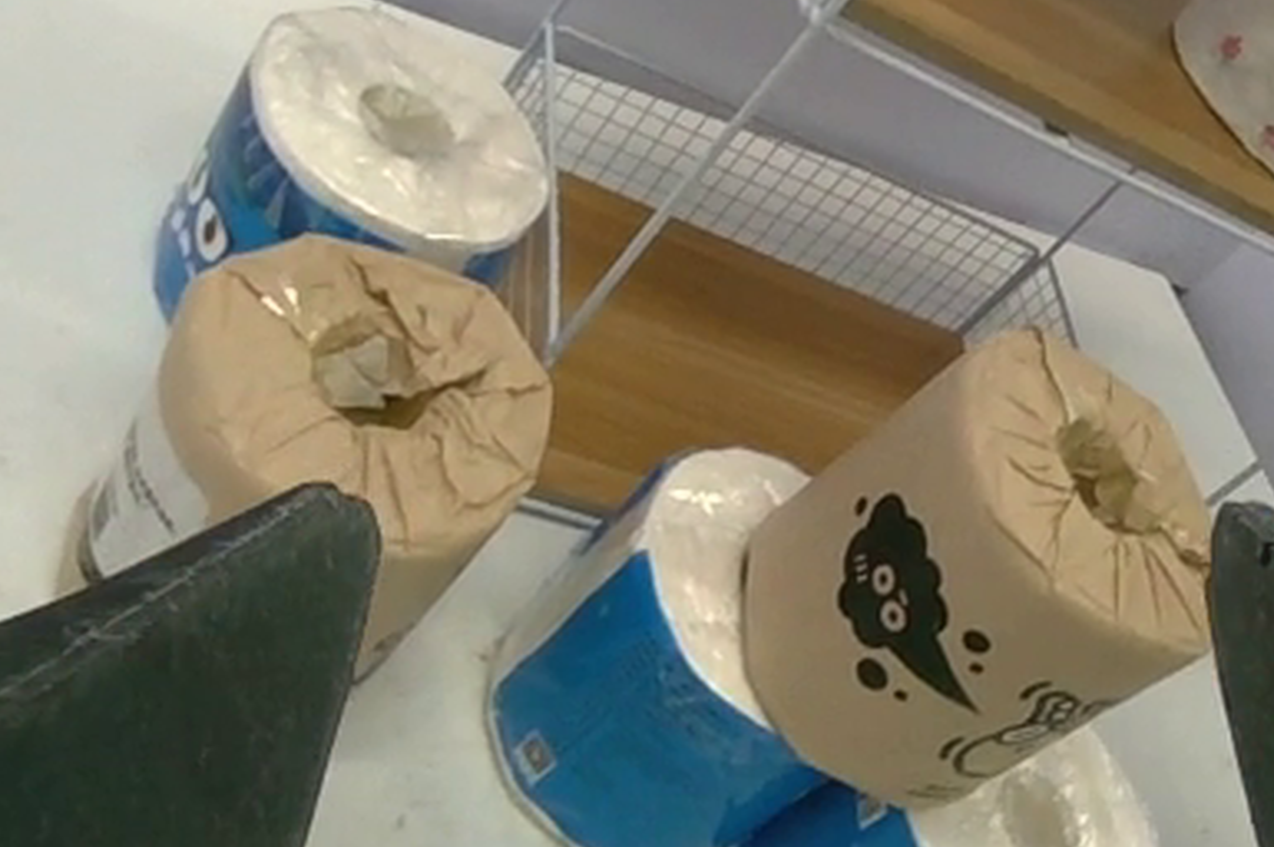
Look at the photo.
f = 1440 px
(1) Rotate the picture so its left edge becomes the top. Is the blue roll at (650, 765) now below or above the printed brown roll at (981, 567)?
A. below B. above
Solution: B
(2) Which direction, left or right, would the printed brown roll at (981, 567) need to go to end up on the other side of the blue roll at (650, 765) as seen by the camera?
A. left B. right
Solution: A
